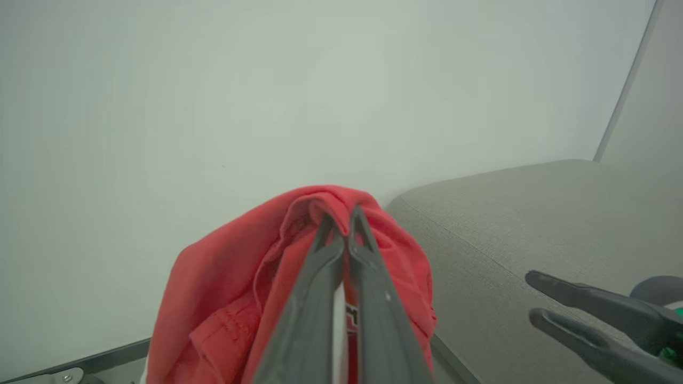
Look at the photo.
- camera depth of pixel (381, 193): 73.1 centimetres
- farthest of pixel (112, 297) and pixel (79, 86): Pixel (112, 297)
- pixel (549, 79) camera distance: 87.8 centimetres
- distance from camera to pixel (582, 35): 85.6 centimetres
